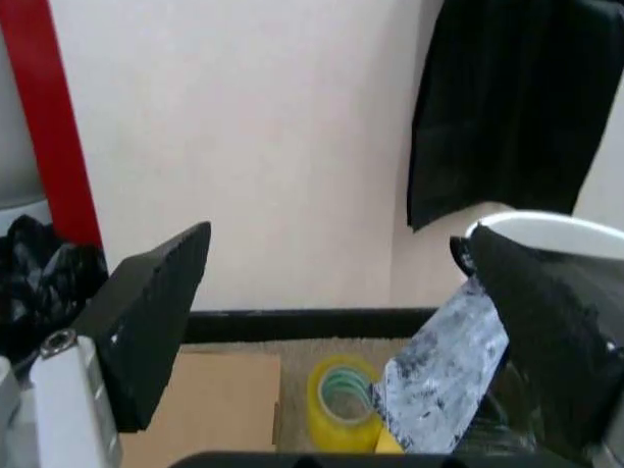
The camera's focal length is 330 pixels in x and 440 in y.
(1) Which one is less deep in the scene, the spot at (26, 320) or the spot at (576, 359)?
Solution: spot at (576, 359)
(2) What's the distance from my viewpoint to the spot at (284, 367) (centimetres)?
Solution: 57.9
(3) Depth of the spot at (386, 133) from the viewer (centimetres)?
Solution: 50.3
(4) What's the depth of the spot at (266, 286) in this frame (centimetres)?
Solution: 58.6
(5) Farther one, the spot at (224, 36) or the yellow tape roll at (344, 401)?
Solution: yellow tape roll at (344, 401)
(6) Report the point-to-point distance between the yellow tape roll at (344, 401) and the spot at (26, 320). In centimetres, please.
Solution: 54.3
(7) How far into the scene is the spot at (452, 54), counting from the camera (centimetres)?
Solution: 41.1
